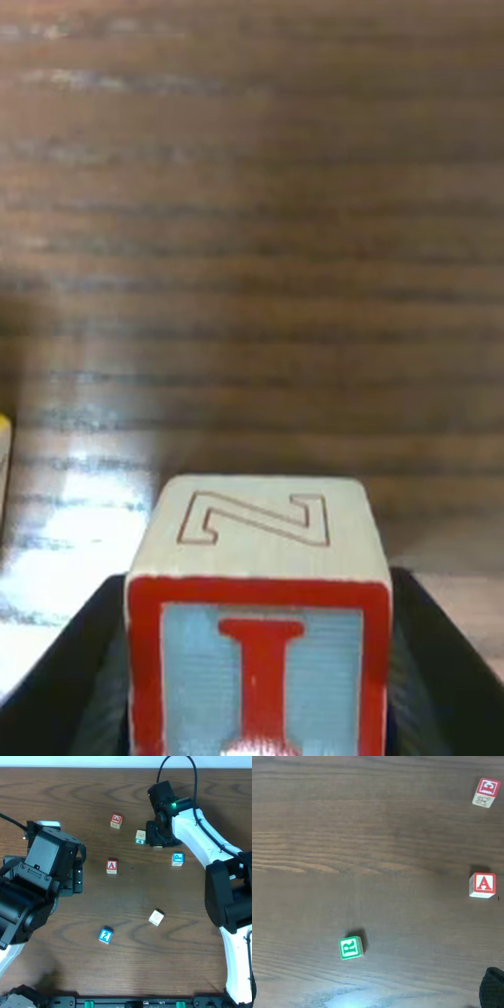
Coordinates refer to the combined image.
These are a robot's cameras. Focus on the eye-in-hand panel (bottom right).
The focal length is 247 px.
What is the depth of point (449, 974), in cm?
36.1
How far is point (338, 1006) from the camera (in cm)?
37.7
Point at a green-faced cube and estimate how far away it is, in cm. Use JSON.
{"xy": [351, 947], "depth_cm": 36.3}
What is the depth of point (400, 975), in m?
0.372
